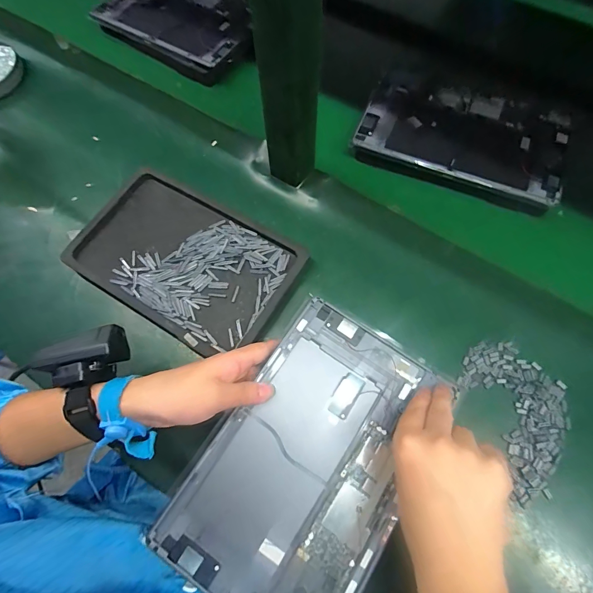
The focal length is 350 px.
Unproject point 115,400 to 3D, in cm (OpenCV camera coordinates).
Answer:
(-14.4, 8.3, 27.8)

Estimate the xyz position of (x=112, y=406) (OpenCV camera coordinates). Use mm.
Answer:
(-145, 87, 277)

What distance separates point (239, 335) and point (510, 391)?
0.28 metres

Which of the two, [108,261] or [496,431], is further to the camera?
[108,261]

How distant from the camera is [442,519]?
22.0cm

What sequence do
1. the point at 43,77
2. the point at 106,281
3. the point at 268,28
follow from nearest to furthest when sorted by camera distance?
the point at 268,28
the point at 106,281
the point at 43,77

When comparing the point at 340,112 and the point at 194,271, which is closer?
the point at 194,271

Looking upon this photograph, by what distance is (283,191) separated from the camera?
1.419 ft

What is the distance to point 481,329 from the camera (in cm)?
37.4

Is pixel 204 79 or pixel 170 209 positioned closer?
pixel 170 209

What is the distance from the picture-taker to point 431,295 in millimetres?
395

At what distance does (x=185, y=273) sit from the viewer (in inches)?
15.46

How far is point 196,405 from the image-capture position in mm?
281

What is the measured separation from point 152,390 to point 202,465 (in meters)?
0.08

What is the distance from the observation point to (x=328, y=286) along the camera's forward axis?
0.41 m

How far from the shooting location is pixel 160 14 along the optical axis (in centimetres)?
55.7

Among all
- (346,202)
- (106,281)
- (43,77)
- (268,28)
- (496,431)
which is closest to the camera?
(268,28)

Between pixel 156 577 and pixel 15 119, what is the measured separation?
2.001 feet

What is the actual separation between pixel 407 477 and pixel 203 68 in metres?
0.57

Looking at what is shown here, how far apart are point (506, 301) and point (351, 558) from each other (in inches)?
11.69

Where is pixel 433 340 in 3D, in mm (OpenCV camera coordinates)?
(147, 47, 375)

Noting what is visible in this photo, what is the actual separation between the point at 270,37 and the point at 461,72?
35.4cm

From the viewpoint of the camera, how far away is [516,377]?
35.3 centimetres
